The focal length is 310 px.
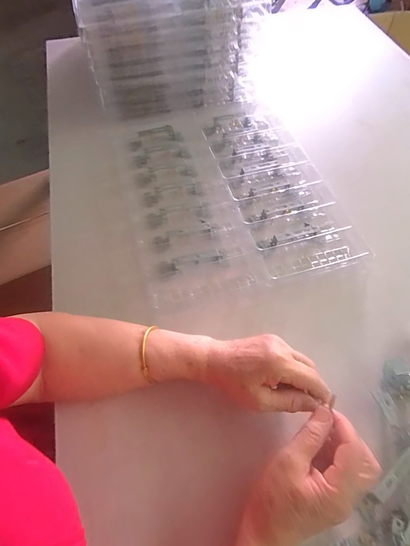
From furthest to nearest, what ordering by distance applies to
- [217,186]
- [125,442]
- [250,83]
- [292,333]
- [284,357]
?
[250,83] → [217,186] → [292,333] → [125,442] → [284,357]

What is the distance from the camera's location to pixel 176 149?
612 millimetres

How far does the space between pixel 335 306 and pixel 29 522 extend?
0.421m

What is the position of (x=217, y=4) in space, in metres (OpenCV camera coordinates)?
(0.023, -0.476, 0.558)

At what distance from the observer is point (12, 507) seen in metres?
0.211

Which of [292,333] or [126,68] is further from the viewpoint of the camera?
[126,68]

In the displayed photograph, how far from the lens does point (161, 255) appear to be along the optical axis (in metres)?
0.498

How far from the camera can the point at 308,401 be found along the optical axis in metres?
0.339

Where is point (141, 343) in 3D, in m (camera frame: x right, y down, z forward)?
(-0.074, 0.083, 0.367)

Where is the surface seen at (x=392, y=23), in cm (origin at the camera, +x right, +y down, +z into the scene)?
(110.7, -147.6, 186.2)

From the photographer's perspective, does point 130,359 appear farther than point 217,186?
No

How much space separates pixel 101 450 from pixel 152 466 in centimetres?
6.2

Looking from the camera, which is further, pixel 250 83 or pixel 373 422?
pixel 250 83

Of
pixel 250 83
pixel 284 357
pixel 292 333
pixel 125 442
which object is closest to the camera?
pixel 284 357

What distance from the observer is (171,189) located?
1.829 feet

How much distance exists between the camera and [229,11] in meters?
0.569

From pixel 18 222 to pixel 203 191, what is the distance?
0.600 m

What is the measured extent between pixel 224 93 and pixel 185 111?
108 millimetres

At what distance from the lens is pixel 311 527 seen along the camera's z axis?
27.8 centimetres

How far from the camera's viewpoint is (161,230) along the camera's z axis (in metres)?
0.525

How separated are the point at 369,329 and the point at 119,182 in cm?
48.9

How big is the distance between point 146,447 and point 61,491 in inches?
4.80

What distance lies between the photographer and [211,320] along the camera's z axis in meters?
0.456
